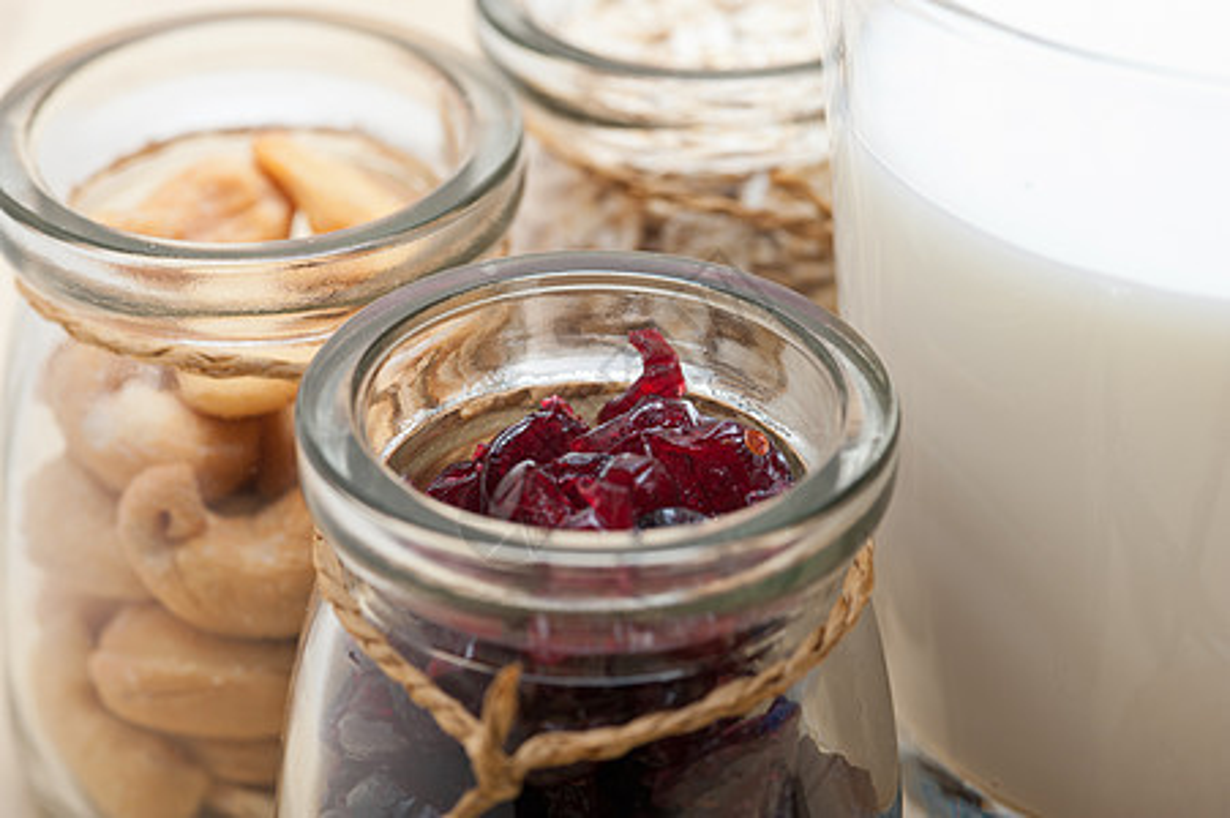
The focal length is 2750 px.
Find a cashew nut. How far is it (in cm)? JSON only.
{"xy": [140, 423], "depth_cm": 30.3}
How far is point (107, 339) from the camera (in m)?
0.30
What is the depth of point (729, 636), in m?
0.24
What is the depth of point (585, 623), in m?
0.24
